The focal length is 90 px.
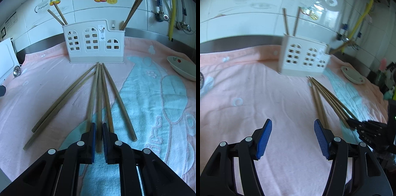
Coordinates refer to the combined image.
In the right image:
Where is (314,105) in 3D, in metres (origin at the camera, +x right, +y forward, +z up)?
(0.048, 0.256, -0.020)

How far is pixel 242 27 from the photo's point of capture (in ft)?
0.823

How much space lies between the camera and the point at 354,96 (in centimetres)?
36.2

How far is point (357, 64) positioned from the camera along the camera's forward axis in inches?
23.48

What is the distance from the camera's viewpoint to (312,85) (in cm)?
32.2

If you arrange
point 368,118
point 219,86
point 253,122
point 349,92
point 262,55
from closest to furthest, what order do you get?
1. point 253,122
2. point 219,86
3. point 368,118
4. point 262,55
5. point 349,92

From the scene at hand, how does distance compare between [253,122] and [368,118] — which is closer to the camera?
[253,122]

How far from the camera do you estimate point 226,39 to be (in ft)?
0.772

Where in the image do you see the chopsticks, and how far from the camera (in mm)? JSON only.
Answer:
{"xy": [328, 99], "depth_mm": 285}

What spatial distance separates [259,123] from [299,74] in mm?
236

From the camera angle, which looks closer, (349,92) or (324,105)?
(324,105)

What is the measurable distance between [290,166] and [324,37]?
57.0 cm

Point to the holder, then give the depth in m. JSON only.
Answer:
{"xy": [304, 60], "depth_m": 0.304}

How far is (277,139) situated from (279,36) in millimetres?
405

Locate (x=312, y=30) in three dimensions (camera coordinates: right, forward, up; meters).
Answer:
(0.077, 0.374, 0.342)

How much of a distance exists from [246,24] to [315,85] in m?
0.385

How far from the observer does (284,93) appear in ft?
0.831

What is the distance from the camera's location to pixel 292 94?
263 mm

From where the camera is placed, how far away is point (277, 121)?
18.8cm
